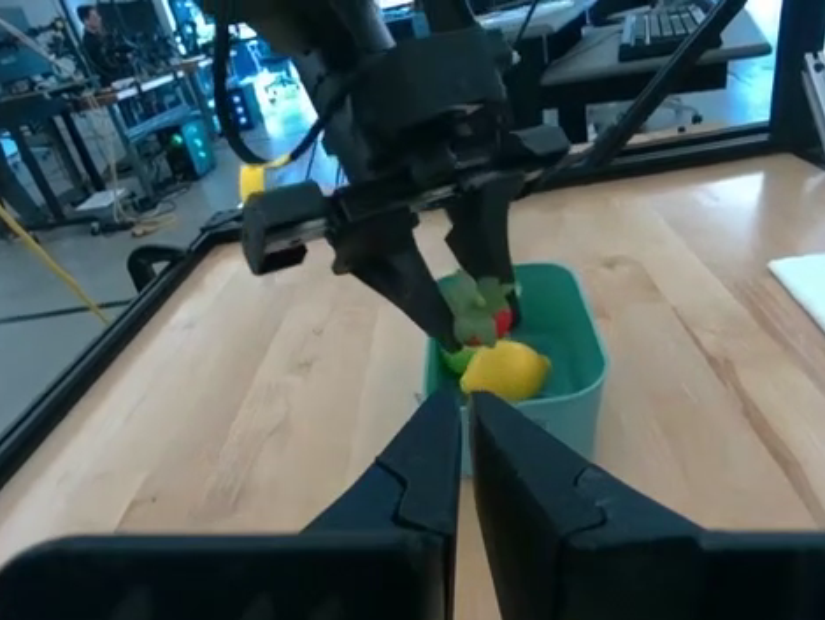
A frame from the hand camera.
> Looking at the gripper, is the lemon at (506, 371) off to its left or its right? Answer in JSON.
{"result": "right"}
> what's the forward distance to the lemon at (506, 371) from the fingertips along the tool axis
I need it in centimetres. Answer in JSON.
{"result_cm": 21.3}
